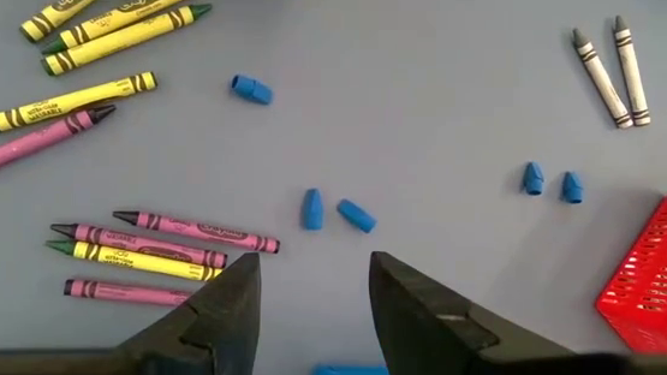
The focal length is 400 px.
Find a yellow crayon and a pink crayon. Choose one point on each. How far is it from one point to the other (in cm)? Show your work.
Yellow crayon: at (59, 11), depth ≈ 19.7 cm
Pink crayon: at (155, 221), depth ≈ 21.2 cm
Difference across the image ≈ 11.6 cm
Depth difference = 21.2 - 19.7 = 1.5 cm
Distance = √(difference across the image² + depth difference²) = √(11.6² + 1.5²) = 11.7 cm
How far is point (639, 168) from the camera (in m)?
0.325
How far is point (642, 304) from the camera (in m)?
0.283
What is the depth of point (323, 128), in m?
0.244
